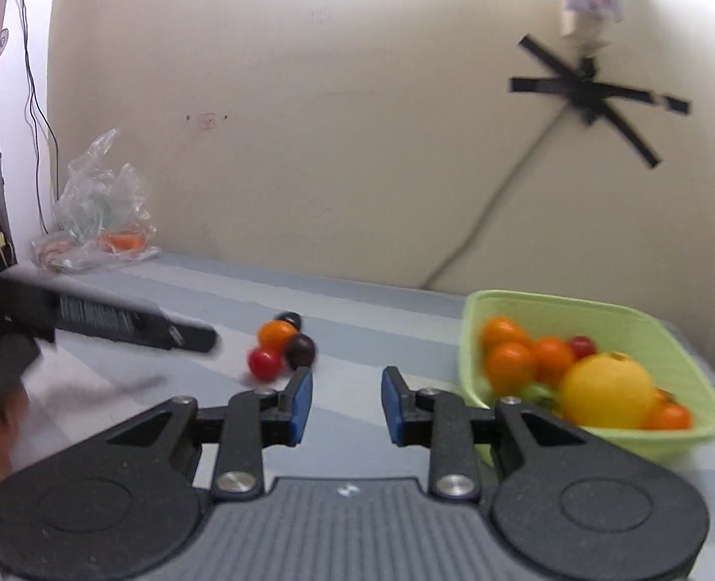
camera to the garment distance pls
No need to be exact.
I can't spot any garment.

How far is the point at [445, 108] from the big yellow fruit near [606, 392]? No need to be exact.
Estimated: 33 cm.

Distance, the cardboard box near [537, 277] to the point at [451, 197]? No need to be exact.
I don't see a cardboard box.

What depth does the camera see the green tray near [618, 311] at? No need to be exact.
Estimated at 26 cm.

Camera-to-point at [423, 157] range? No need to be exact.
It's 40 cm away.

